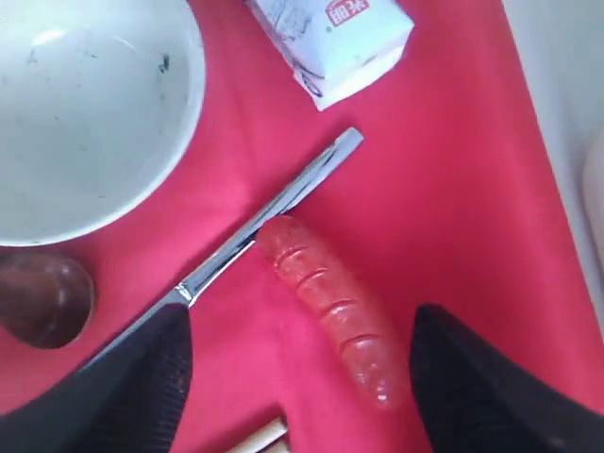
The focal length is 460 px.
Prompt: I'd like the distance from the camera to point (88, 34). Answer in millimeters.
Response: Roughly 226 mm.

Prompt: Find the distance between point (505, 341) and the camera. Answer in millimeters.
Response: Roughly 209 mm.

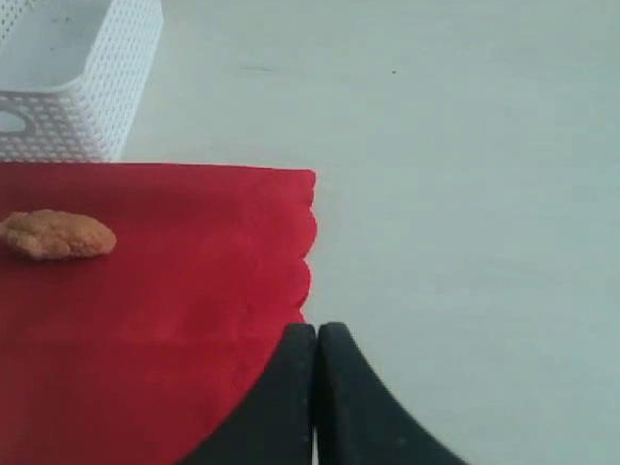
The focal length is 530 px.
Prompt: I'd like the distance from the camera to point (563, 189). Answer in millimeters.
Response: Roughly 381 mm.

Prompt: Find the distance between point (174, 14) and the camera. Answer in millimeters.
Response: Roughly 489 mm.

